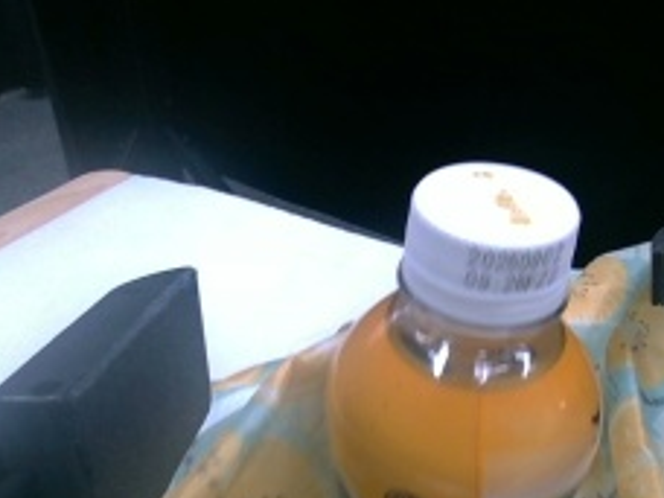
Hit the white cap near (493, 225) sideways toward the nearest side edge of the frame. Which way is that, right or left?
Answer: right
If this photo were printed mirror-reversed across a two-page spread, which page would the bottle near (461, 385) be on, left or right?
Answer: left
